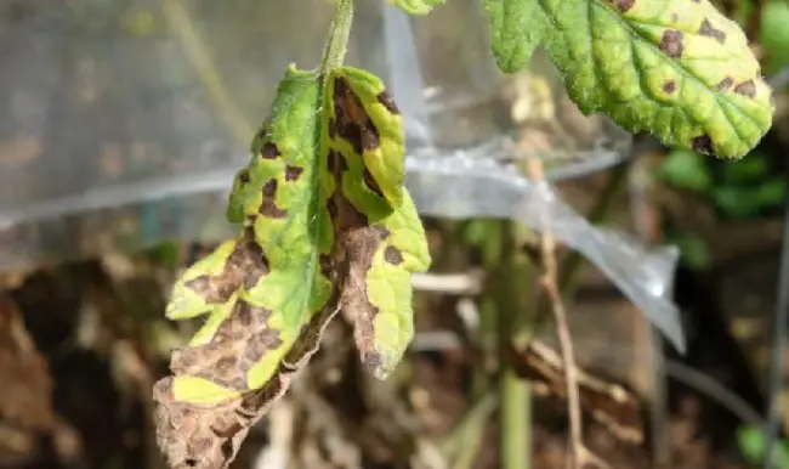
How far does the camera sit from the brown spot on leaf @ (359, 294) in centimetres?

I'd say 29 cm.

